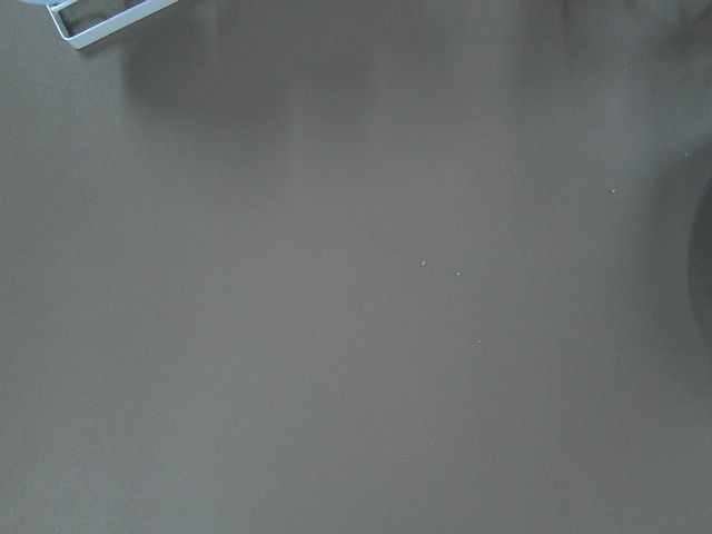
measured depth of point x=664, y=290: 38 centimetres
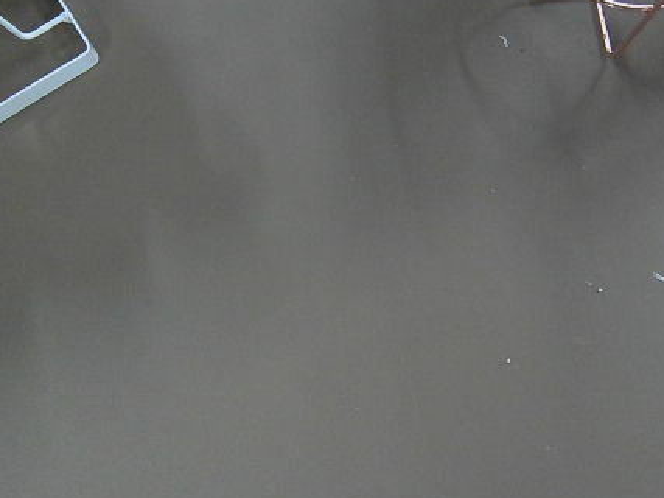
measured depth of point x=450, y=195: 39 centimetres
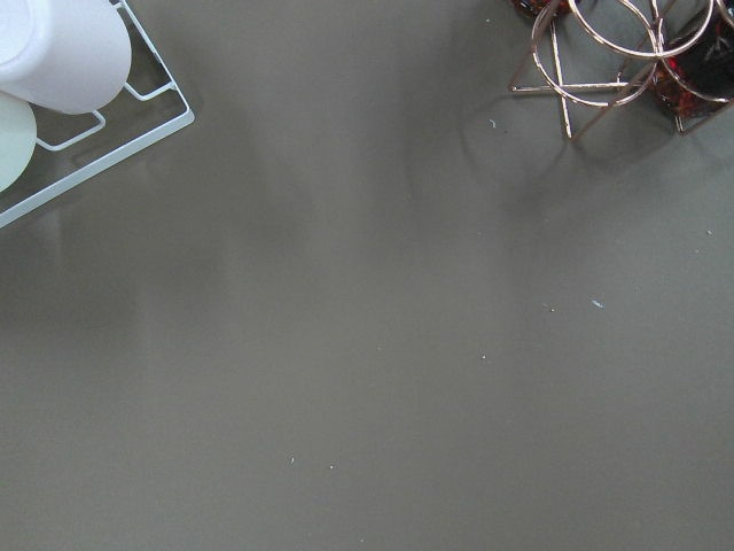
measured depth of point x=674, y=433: 38 centimetres
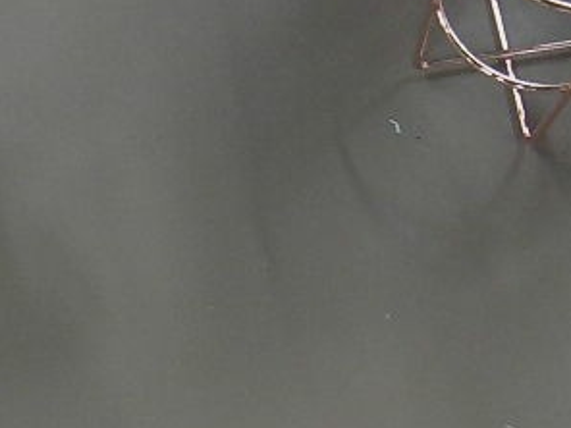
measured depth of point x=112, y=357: 38 centimetres
